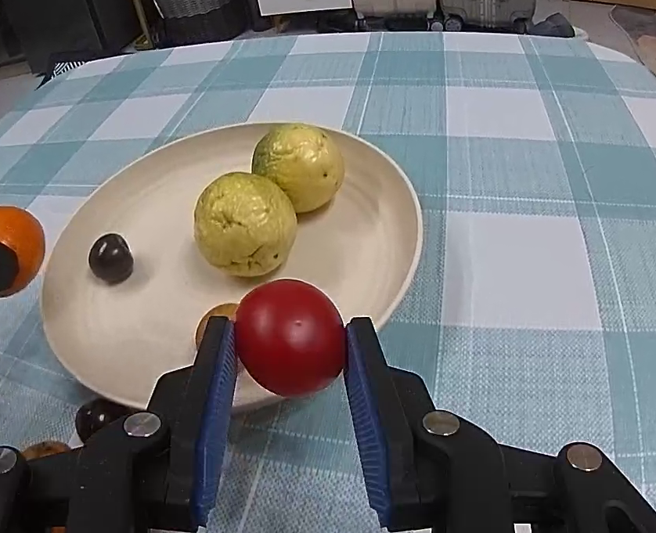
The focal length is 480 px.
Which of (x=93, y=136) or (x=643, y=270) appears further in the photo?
(x=93, y=136)

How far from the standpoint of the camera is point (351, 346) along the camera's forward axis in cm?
11.2

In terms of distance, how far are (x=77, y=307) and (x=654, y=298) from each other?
0.966ft

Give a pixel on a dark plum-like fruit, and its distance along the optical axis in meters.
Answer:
[111,259], 0.234 meters

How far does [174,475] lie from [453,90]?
35.0 centimetres

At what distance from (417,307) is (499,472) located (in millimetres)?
152

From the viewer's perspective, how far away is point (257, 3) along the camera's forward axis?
162.1 cm

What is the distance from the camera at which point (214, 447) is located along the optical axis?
3.23 inches

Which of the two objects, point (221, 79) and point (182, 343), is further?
point (221, 79)

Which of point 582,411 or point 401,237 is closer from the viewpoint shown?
point 582,411

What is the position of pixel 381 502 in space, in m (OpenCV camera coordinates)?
(0.009, 0.039, 0.072)

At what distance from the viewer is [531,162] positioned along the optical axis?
278 millimetres

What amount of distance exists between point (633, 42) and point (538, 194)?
170.8 centimetres

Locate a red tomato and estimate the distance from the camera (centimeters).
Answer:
[290,337], 11.7 centimeters

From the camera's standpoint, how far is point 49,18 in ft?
5.424

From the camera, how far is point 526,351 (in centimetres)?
19.4

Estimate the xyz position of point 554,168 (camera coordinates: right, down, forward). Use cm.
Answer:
(14.2, -5.7, 27.1)

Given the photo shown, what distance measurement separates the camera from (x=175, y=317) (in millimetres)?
227

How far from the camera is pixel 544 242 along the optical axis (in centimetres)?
23.4
